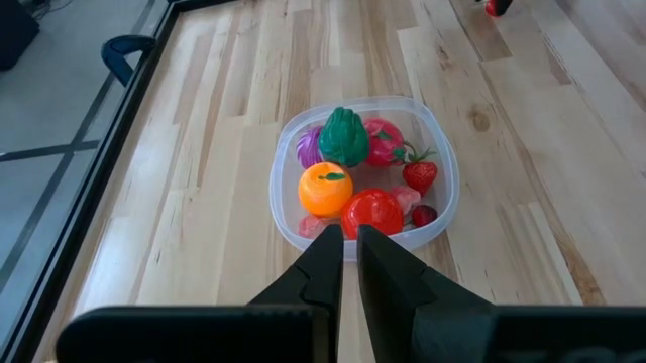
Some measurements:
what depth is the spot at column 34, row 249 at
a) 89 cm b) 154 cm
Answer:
b)
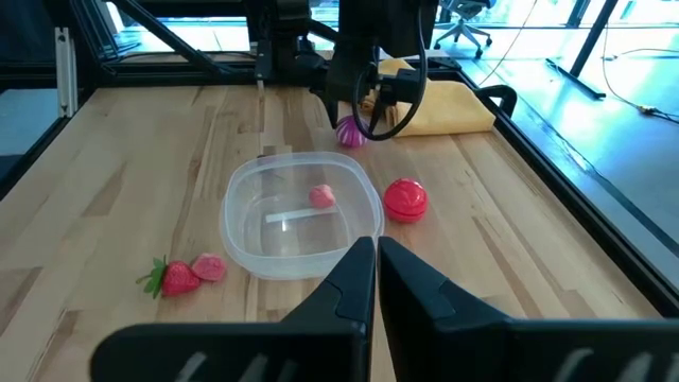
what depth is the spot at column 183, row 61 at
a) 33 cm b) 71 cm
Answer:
b)
